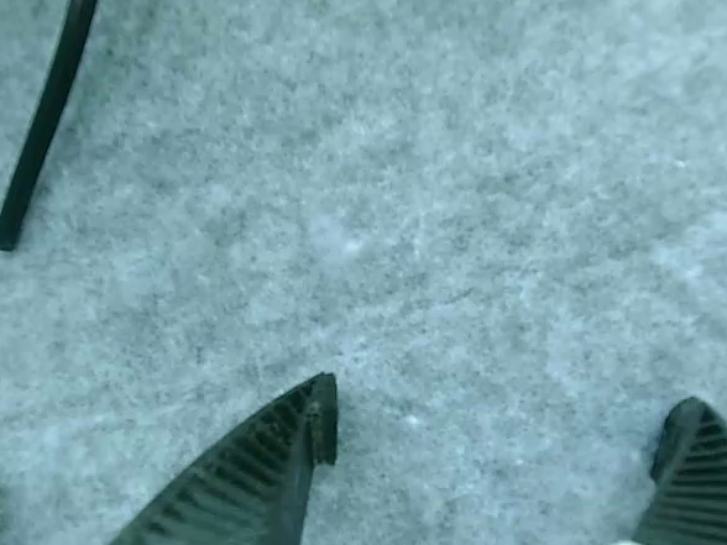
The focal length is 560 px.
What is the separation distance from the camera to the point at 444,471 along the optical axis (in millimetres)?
117

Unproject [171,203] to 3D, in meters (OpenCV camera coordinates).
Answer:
(-0.045, -0.016, 0.133)

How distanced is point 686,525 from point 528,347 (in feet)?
0.15

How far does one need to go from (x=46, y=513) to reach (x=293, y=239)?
8.9 cm

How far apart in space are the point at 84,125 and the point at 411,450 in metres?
0.11

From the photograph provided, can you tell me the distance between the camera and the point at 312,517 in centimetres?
12.2

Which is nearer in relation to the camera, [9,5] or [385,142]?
[385,142]

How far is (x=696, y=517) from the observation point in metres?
0.08

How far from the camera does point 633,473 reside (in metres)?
0.11

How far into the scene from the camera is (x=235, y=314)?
0.421 feet

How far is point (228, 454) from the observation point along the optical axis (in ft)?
0.31

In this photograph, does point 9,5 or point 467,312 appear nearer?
point 467,312

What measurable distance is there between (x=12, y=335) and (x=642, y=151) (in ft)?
0.49

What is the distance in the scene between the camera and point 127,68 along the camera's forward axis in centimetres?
13.7

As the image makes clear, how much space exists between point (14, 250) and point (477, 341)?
4.49 inches

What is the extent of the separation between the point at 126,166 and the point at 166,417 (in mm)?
60

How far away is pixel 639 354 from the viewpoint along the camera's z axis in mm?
111

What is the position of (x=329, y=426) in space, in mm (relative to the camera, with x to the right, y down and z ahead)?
(-7, 31, 112)

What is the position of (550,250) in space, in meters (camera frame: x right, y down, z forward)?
(0.039, -0.005, 0.115)

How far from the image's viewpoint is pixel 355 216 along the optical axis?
0.12 m

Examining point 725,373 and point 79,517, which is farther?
point 79,517
